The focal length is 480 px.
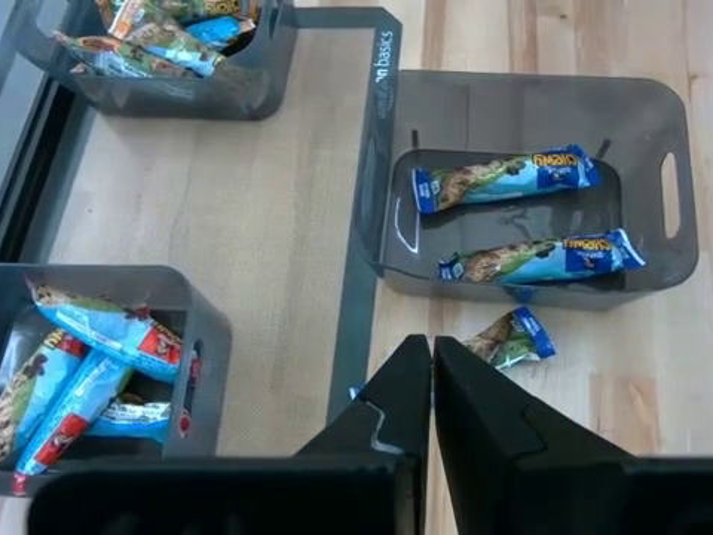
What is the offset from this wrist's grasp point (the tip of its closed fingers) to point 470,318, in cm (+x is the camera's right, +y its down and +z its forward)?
(6.4, 1.6, 22.7)

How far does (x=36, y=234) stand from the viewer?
0.413 m

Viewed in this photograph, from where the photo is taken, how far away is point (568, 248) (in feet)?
1.030

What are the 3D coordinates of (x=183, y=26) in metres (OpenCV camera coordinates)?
(-0.150, -0.210, 0.427)

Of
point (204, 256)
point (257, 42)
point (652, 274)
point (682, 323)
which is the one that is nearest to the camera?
point (652, 274)

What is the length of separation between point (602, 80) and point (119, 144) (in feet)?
1.268

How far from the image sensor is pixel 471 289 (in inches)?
12.30

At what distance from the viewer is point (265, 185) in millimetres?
397

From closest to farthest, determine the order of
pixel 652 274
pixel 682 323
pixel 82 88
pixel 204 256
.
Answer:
pixel 652 274 → pixel 682 323 → pixel 204 256 → pixel 82 88

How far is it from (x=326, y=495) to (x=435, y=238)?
1.082 feet

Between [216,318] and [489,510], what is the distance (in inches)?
11.36

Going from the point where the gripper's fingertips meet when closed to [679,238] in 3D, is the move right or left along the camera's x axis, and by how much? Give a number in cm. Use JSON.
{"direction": "right", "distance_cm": 17.3}

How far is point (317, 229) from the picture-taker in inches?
14.85

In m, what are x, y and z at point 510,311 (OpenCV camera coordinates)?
(0.108, 0.031, 0.332)

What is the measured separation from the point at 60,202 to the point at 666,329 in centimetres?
48.4

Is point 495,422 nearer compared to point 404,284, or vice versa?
point 495,422

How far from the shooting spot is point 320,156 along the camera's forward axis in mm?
398

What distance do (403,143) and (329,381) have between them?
0.624ft

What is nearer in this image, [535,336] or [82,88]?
[535,336]

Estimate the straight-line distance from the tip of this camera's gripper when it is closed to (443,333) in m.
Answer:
0.234

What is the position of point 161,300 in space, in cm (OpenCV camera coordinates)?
(-13.5, 2.3, 34.1)

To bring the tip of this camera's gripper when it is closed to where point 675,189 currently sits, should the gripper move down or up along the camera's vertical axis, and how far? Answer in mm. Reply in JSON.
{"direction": "up", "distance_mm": 68}

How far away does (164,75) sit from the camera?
15.64 inches

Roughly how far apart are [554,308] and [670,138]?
0.130m

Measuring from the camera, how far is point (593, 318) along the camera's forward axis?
0.325 m

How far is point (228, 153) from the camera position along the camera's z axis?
0.412 meters
